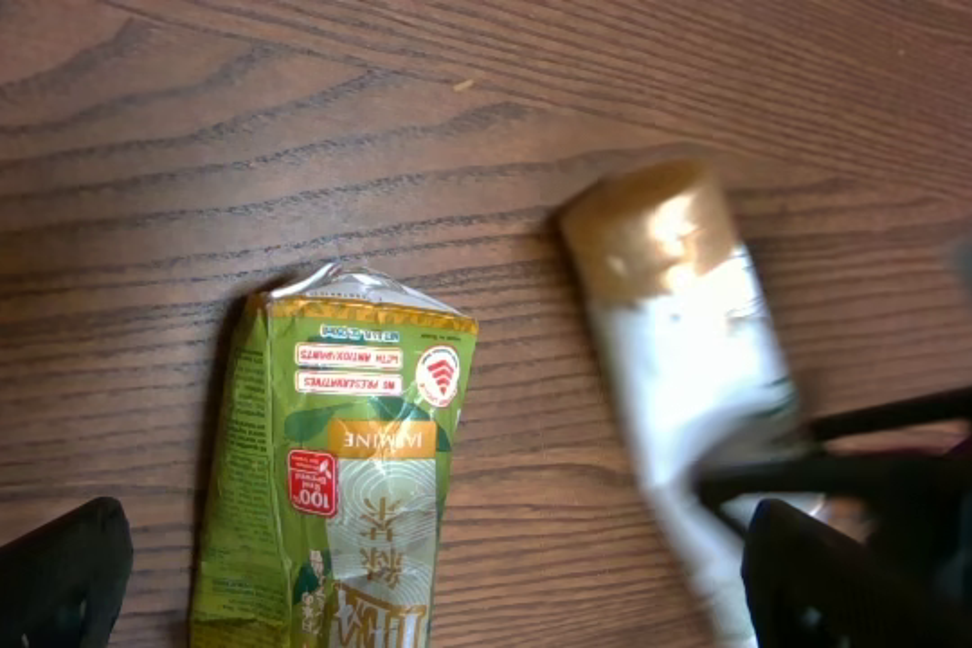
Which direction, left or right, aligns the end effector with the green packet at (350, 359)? left
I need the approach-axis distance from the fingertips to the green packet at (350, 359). about 4 centimetres
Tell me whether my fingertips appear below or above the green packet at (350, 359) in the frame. below
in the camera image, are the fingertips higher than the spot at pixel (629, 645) yes
